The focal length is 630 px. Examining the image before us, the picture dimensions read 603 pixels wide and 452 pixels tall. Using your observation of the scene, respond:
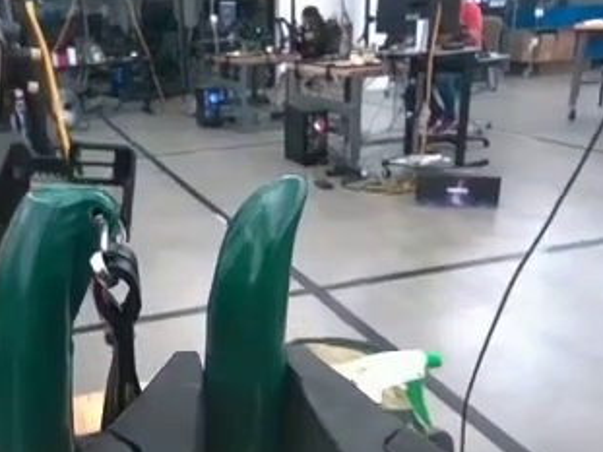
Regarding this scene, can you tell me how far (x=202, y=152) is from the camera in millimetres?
6082

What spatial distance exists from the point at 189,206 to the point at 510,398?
9.073 feet

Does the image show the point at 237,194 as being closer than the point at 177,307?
No

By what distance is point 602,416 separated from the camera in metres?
2.301

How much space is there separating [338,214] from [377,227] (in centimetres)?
35.0

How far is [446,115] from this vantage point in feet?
17.576

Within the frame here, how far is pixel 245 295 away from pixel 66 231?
0.090ft

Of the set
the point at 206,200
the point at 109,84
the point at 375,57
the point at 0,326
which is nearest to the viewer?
the point at 0,326

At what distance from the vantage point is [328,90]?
19.467 ft

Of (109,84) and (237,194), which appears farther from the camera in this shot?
(109,84)

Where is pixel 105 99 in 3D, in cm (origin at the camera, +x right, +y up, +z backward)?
(-213.9, 138.7, -668.3)

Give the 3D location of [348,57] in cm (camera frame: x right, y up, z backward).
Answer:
(35.8, 142.1, -559.6)

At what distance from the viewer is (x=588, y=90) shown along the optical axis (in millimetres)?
7690

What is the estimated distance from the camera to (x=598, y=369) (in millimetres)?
2588

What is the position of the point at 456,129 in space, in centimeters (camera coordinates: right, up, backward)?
(113.0, 72.2, -511.9)

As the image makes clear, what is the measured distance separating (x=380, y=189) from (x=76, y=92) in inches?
141.84

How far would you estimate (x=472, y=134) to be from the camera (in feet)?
19.668

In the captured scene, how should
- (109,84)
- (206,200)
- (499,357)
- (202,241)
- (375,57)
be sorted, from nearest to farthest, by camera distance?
(499,357) → (202,241) → (206,200) → (375,57) → (109,84)

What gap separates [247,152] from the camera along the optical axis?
6.058 metres

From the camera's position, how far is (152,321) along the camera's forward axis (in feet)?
9.406

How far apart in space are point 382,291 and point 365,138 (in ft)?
8.667

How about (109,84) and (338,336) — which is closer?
(338,336)

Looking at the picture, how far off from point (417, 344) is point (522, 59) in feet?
19.228
